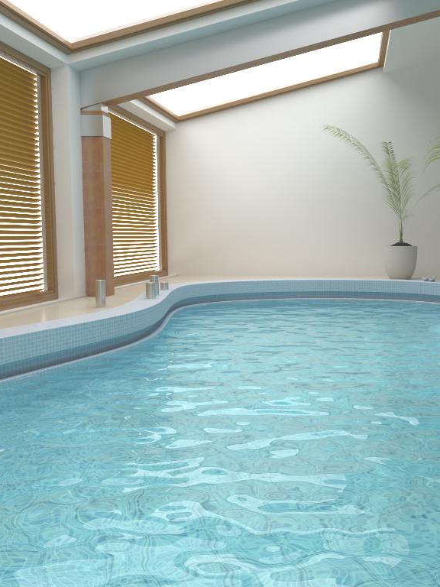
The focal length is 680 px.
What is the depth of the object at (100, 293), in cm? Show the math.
Edge pixels: (100, 279), (100, 307)
Physical size: about 33.1 cm
Size in the image = 307 - 279 = 28 px
Distance from the camera = focal length * physical size / size in the image = 680 * 33.1 / 28 = 803.9 cm
